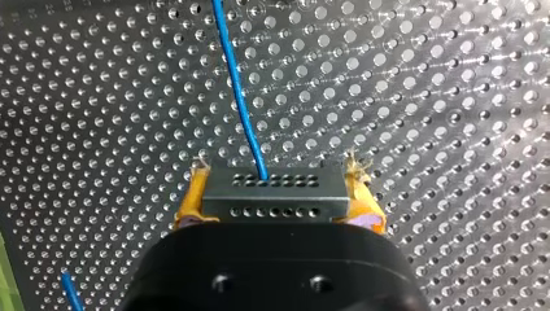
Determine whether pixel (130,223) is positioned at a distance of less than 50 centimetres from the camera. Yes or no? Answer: yes
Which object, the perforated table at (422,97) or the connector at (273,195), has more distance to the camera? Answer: the perforated table
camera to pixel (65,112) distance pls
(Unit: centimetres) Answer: around 37.5 centimetres
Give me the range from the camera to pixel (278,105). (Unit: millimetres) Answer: around 320 millimetres
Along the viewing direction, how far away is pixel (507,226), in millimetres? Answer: around 303 millimetres
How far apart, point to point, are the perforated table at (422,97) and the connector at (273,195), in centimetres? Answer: around 21.7 centimetres
